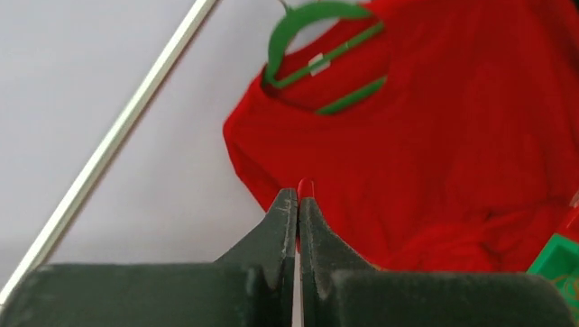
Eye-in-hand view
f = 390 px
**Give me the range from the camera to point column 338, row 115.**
48.1 cm.

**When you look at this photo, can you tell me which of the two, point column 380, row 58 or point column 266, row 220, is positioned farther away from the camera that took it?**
Point column 380, row 58.

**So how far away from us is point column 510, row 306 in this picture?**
3.3 cm.

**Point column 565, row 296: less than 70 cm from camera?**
Yes.

